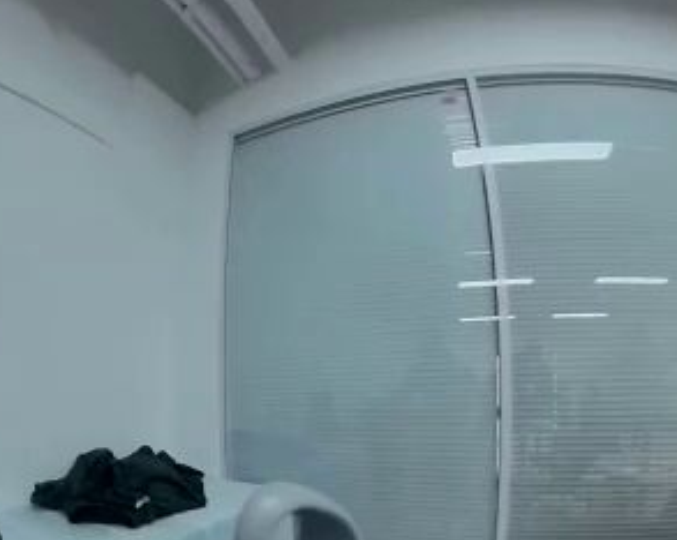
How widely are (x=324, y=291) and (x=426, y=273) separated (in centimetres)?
36.6

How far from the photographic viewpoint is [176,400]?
1.326 m

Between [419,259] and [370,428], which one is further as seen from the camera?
[419,259]

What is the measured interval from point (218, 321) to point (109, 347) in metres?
0.430

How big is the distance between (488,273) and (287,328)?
732 mm

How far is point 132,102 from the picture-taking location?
57.42 inches

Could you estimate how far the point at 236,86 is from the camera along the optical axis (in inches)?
71.28

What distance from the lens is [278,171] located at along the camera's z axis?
154.5 centimetres

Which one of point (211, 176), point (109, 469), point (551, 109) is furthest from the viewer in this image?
point (211, 176)

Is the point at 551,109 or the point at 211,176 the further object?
the point at 211,176

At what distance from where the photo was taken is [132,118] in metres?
1.447

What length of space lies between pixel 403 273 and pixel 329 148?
636mm

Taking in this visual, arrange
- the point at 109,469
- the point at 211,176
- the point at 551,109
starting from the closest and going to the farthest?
1. the point at 109,469
2. the point at 551,109
3. the point at 211,176

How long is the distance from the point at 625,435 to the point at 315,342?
42.53 inches

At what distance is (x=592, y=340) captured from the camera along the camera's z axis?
0.938 m

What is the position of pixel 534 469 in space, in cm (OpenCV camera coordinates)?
(61.7, 56.9, 85.4)

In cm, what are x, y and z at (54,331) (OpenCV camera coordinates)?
(-92.0, 13.1, 95.4)

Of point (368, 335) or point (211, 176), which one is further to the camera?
point (211, 176)

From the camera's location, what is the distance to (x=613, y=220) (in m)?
1.041

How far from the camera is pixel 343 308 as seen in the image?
124.1 cm

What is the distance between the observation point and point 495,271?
3.650 feet

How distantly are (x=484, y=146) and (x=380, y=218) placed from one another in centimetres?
46.4

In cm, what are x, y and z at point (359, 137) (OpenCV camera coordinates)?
(8.1, -53.9, 146.7)
